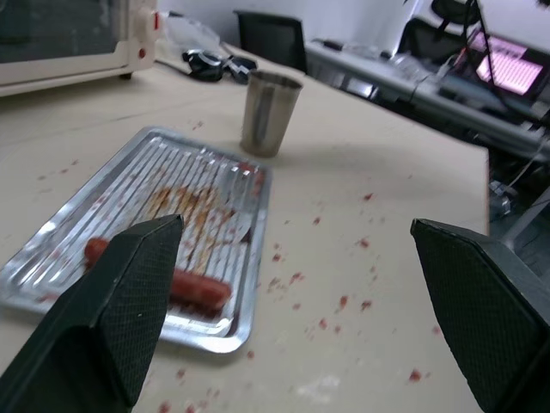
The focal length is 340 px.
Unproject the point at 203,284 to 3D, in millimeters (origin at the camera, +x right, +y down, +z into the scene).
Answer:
(-42, 45, 204)

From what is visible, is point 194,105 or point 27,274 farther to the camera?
point 194,105

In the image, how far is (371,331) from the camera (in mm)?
214

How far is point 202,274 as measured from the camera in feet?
0.727

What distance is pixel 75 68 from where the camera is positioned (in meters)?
0.358

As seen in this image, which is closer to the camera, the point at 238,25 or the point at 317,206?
the point at 317,206

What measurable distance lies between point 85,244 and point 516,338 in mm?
223

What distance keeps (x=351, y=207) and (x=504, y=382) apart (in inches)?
10.93

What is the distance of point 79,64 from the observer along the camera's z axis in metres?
0.362

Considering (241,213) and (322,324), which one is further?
(241,213)

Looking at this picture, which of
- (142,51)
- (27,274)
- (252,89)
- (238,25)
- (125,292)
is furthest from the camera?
(238,25)

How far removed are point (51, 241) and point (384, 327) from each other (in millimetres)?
218

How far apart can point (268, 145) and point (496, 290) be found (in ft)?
1.113

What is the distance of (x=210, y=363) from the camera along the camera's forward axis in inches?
6.90

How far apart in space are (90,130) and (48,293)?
21.2cm

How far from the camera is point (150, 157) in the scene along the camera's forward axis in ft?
1.048

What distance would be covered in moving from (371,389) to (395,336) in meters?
0.043

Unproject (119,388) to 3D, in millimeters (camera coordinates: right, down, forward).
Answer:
(-29, 34, 65)

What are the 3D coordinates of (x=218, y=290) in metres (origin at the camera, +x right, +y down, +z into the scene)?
(-0.032, 0.049, 0.204)

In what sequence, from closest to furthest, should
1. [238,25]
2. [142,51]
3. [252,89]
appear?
[252,89] < [142,51] < [238,25]

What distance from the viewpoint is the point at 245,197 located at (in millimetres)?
310

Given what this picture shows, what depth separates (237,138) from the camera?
16.36 inches

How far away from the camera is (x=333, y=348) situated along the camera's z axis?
0.651 ft
